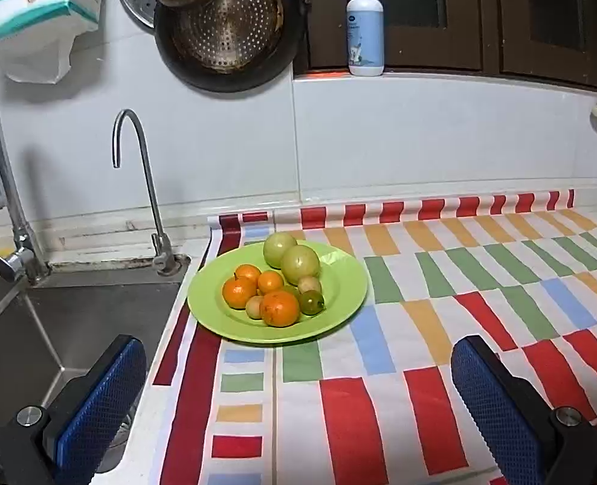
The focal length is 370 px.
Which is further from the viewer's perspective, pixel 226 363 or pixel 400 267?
pixel 400 267

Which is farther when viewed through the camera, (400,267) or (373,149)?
(373,149)

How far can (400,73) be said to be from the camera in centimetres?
58.0

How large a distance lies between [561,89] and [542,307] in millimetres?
488

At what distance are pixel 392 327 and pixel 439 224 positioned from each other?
29.2 cm

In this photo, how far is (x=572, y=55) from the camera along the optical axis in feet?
1.886

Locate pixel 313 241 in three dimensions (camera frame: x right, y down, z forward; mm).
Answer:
(24, -2, 589)

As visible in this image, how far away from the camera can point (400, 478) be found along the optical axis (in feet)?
0.751

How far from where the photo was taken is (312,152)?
593mm

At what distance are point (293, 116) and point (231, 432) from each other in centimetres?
46.0

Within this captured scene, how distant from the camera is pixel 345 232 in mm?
606

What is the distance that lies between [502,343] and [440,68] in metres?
0.503

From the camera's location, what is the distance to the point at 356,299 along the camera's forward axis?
1.354 ft

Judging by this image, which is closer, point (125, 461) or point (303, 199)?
point (125, 461)

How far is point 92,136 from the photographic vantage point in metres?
0.552

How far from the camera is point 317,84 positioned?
54.4 cm

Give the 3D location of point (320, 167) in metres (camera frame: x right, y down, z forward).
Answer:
(0.037, -0.125, 0.606)

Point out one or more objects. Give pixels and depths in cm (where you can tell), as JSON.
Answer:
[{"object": "sink", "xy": [0, 347], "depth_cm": 40.2}, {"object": "fruits", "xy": [278, 284]}, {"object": "cloth", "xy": [363, 414], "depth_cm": 29.0}, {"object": "green plate", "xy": [338, 305], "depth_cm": 41.5}]
